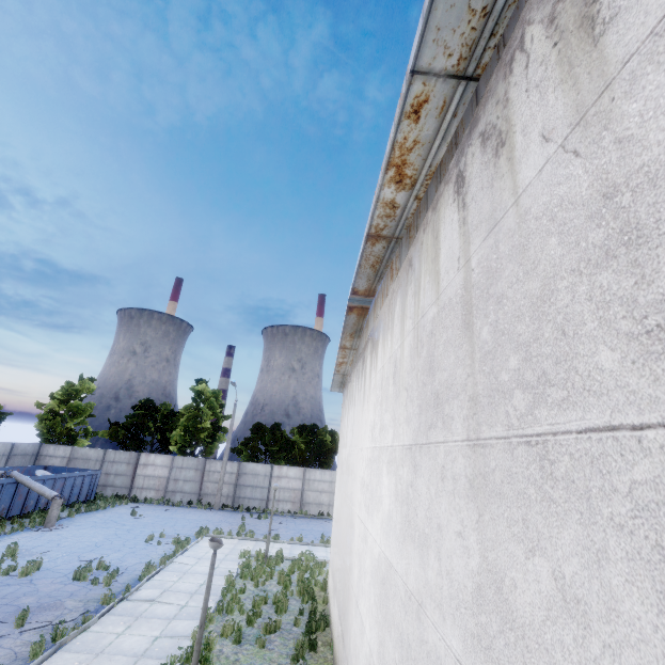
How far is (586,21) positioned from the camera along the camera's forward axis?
1608mm

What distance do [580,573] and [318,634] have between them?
12.2 meters

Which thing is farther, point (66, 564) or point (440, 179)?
point (66, 564)

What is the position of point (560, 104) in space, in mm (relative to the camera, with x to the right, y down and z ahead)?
(1171, -1170, 1739)

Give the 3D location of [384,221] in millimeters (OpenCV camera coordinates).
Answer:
(788, -1658, 5093)

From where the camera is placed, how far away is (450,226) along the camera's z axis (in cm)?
323

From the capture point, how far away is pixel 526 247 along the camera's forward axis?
1.92 metres

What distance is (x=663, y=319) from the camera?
3.57ft

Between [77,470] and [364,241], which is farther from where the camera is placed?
[77,470]

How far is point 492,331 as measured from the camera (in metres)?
2.21

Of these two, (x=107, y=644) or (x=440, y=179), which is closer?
(x=440, y=179)

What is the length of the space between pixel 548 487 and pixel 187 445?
33756mm

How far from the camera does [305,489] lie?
29.8 m

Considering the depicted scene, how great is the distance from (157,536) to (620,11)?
79.3 feet

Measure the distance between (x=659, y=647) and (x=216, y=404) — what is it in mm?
35242

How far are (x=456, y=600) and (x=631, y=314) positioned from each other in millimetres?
2215

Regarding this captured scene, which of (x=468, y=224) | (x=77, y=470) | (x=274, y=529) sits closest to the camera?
(x=468, y=224)

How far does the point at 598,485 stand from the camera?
127 centimetres

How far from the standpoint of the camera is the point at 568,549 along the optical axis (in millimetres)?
1385

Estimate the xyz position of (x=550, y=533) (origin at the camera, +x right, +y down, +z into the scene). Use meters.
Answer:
(0.96, 0.89, 1.50)

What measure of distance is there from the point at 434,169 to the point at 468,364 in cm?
256

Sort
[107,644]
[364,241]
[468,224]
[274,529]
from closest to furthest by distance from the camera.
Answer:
[468,224]
[364,241]
[107,644]
[274,529]

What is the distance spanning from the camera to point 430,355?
11.3 ft
